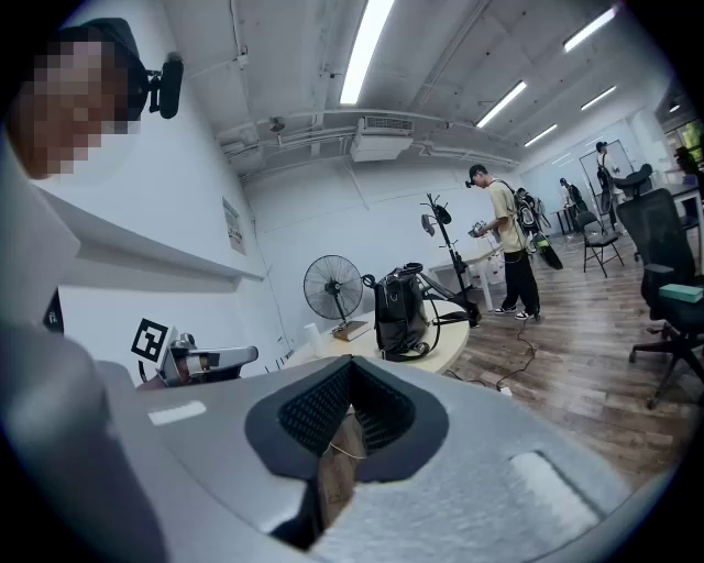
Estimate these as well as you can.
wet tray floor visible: no
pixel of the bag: (399, 312)
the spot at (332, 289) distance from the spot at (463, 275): 2.61m
